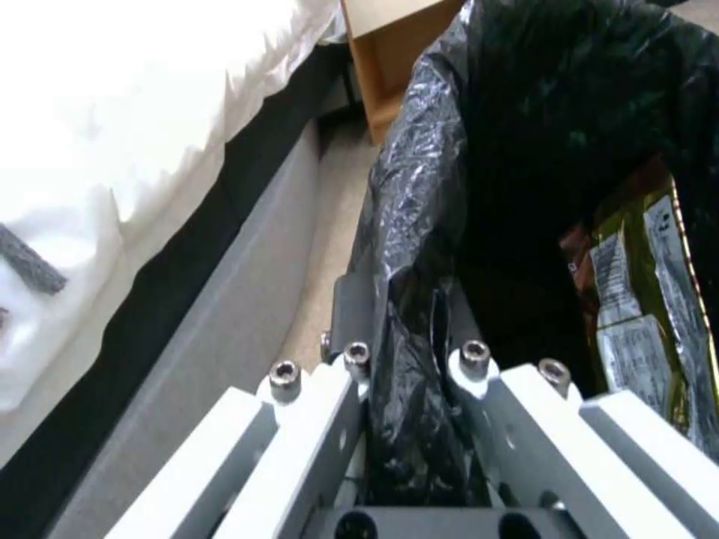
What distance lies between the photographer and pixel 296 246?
0.81 m

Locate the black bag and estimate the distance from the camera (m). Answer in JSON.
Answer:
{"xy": [419, 246], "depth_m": 0.098}

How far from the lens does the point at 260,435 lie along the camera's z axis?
0.08 metres

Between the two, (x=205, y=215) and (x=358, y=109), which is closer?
(x=205, y=215)

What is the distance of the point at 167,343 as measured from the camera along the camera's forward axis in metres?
0.50

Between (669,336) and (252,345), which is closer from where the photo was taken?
(669,336)

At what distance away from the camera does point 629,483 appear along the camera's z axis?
0.189ft

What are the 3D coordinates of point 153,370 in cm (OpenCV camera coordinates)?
(-26.7, 10.0, 47.2)

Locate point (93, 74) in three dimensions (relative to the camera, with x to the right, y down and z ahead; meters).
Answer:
(-0.264, -0.144, 0.361)

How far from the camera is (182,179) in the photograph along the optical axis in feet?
1.52

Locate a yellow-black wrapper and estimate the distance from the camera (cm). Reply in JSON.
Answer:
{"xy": [645, 299], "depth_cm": 18.9}

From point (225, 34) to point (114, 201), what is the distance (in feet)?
0.99

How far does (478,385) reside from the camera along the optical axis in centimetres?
8.9

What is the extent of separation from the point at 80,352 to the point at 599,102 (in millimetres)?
438

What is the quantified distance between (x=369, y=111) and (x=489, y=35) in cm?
116.6

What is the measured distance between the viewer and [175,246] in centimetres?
52.4

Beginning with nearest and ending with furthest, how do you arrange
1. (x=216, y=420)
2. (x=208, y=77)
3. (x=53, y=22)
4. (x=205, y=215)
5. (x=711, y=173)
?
1. (x=216, y=420)
2. (x=711, y=173)
3. (x=53, y=22)
4. (x=208, y=77)
5. (x=205, y=215)

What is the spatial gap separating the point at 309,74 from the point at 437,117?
1.03m

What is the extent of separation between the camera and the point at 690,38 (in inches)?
5.88
